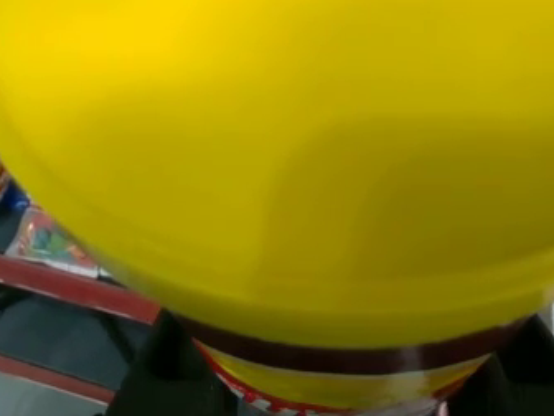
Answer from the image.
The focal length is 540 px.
More than 200 cm between the camera and point <56, 286>?
no

i need the depth for point <112, 368>
around 102.3 cm

How far does the camera sit from point <17, 385>?
around 110.3 cm

